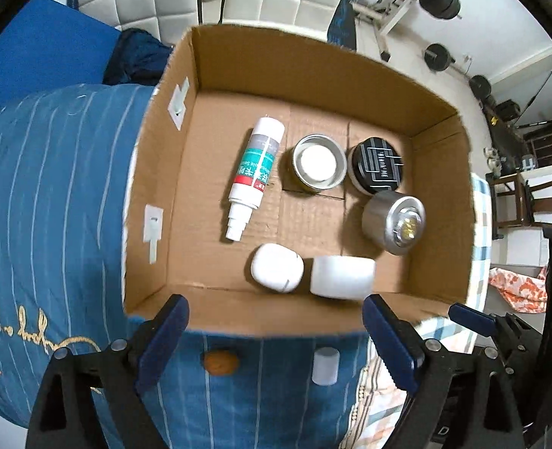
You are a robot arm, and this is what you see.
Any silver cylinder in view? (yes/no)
yes
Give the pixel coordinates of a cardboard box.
(310, 70)
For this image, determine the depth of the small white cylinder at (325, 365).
242 mm
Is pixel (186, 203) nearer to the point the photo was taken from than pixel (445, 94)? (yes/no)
yes
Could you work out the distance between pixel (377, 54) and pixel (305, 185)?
1760 mm
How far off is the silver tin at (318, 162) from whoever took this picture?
251 mm
